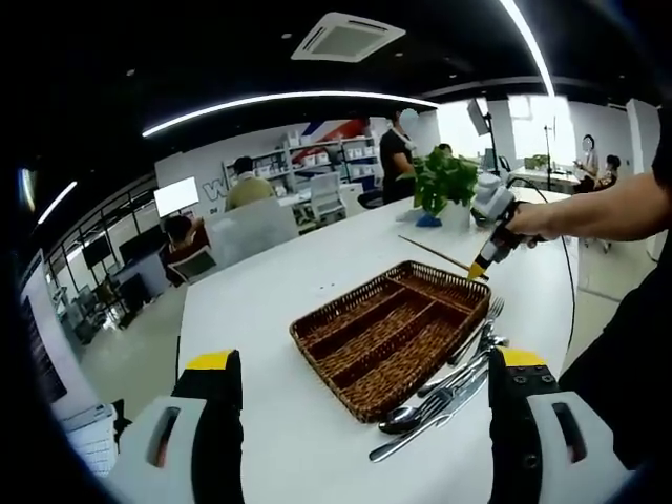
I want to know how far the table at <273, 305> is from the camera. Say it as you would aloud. Fifty-nine centimetres.
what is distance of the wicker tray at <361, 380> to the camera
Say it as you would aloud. Thirty-three centimetres.
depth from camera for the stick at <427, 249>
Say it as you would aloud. Seventy-four centimetres.
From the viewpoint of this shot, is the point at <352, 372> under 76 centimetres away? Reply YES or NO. YES.
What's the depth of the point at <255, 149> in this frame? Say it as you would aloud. Three hundred seventy-nine centimetres.
